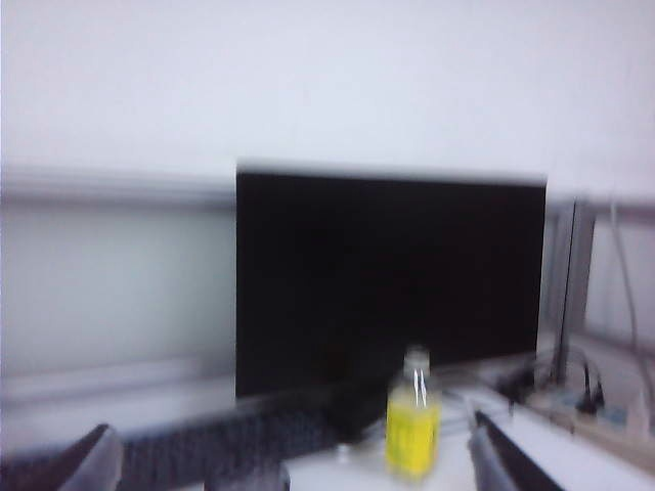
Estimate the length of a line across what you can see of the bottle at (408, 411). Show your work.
True span ≈ 6.3 cm
Opposite edges: (387, 411), (439, 413)
Apparent span = sqrt((439 - 387)^2 + (413 - 411)^2) = 52 px
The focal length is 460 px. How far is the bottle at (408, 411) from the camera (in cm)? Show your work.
Depth = focal length * true span / apparent span = 460 * 6.3 / 52 = 55.7 cm
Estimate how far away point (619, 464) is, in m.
0.638
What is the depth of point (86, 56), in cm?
57.1
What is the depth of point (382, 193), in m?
0.656
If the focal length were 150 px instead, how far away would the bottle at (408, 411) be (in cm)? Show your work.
Depth = focal length * true span / apparent span = 150 * 6.3 / 52 = 18.2 cm
